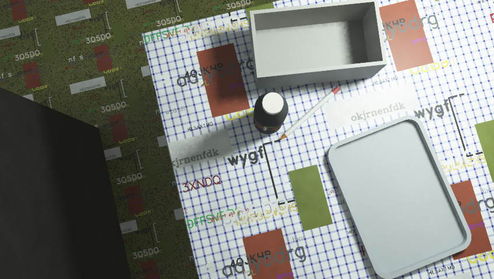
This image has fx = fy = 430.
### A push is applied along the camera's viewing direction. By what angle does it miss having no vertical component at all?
83°.

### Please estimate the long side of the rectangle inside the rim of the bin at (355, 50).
19.7 cm.

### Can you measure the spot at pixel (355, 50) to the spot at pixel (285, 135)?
19.8 cm.

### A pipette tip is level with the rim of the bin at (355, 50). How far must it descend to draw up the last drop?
7.5 cm.

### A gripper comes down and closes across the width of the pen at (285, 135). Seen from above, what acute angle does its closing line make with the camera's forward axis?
42°.

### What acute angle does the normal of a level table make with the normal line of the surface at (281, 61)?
0°.

